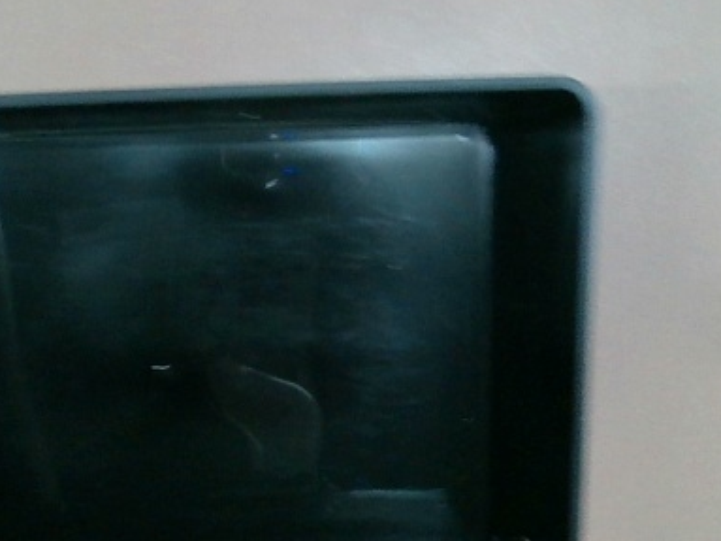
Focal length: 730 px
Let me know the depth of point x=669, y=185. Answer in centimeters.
Depth: 33.9 cm.
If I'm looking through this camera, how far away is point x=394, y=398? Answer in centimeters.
Maybe 34.5 cm.
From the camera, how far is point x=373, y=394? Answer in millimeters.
Roughly 344 mm.
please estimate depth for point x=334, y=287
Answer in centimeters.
33.4 cm from the camera.
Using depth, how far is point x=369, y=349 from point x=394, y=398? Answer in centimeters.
About 2.7 cm.
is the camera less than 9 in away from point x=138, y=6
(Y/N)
N.
